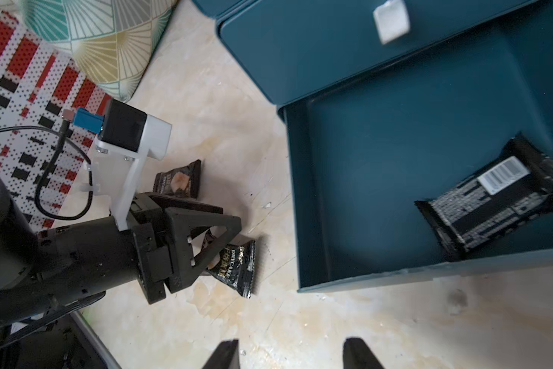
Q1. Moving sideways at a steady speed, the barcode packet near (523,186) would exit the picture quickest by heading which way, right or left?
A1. right

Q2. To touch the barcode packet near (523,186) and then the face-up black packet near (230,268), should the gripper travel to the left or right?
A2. left

